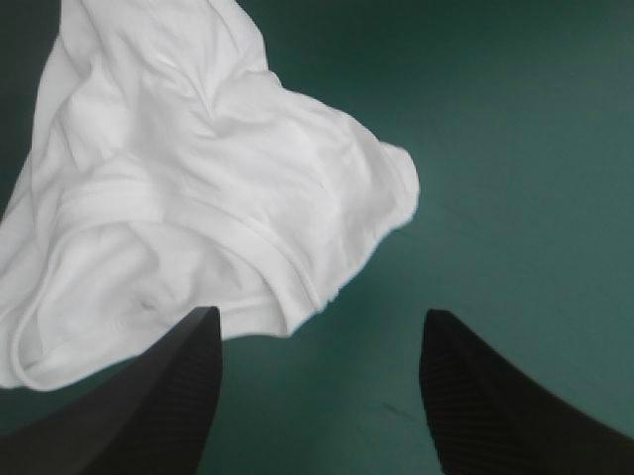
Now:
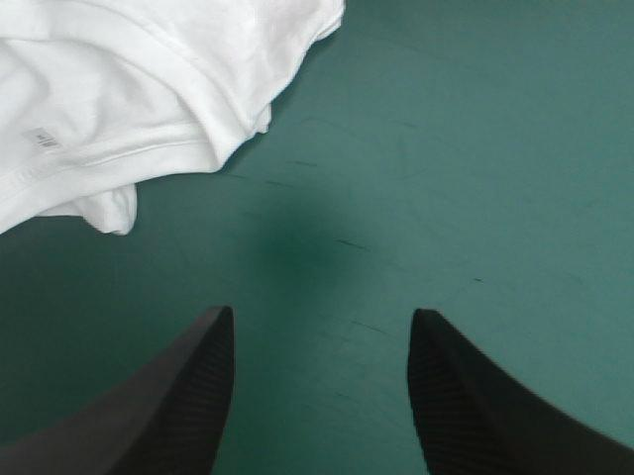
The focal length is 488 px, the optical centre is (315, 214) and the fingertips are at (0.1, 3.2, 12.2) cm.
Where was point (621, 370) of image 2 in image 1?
out of view
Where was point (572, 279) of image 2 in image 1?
out of view
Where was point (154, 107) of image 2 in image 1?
[241, 284]
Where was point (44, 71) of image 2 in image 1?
[155, 248]
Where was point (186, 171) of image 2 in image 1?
[259, 333]
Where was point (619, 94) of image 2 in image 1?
out of view
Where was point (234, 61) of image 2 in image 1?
[313, 248]
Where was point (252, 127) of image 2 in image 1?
[320, 304]
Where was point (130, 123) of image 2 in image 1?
[219, 295]
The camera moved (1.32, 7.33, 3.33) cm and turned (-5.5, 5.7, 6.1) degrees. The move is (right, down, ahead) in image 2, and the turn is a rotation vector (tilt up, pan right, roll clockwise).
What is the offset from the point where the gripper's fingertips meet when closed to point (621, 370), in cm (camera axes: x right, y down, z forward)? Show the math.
Same point in image 1: out of view, so can't triangulate
Depth by eye ~ 28.6 cm
Right of the camera ~ 17.7 cm
Down from the camera ~ 9.1 cm
From the fingertips = (right, down, depth) - fingertips = (17.7, 9.1, 28.6) - (0.1, 3.2, 12.2) = (17.6, 5.9, 16.4) cm
Is that point where the fingertips would close? no
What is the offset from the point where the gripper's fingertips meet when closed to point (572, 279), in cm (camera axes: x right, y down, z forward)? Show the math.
Same point in image 1: out of view, so can't triangulate
Depth by eye ~ 28.5 cm
Right of the camera ~ 14.8 cm
Down from the camera ~ 3.8 cm
From the fingertips = (right, down, depth) - fingertips = (14.8, 3.8, 28.5) - (0.1, 3.2, 12.2) = (14.7, 0.6, 16.3) cm
Is that point where the fingertips would close? no
